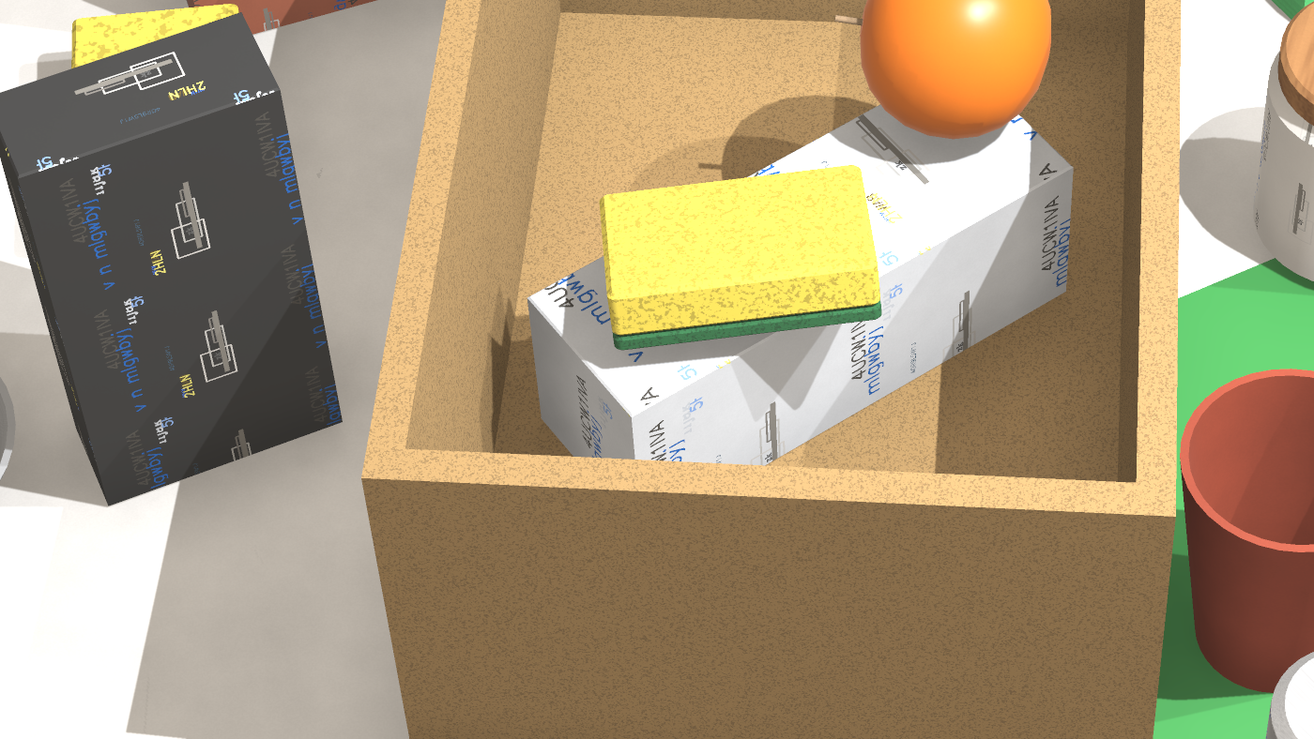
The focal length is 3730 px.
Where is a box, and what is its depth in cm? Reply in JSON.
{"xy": [171, 255], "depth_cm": 132.1}
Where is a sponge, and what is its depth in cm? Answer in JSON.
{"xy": [739, 257], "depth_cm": 132.2}
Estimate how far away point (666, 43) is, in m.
1.540
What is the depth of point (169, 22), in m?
1.520
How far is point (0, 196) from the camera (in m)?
1.510
